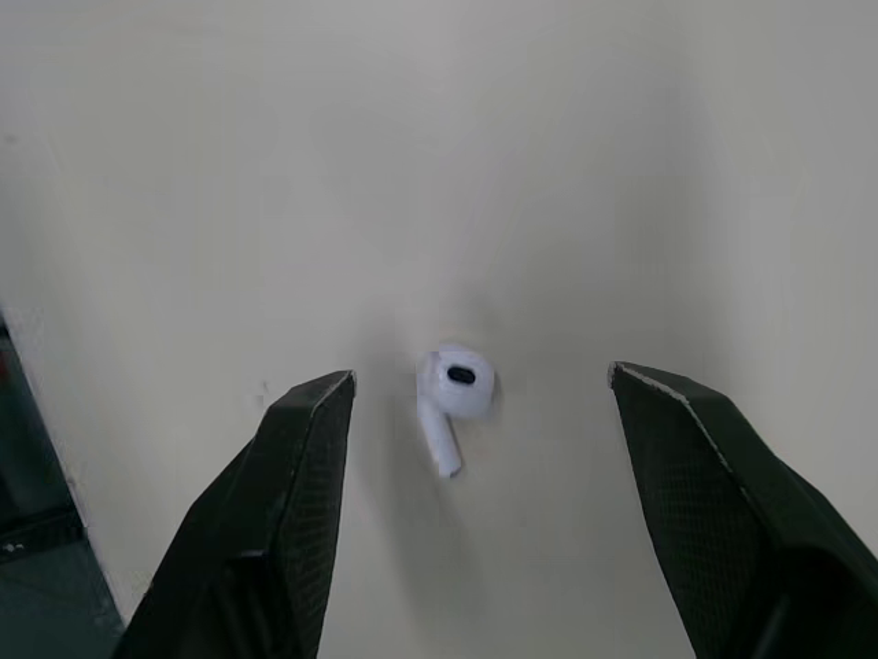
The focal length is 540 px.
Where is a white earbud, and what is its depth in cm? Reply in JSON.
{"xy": [456, 378], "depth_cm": 12.8}
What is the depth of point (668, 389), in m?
0.079
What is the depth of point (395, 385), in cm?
13.0
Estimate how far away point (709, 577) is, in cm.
6.8
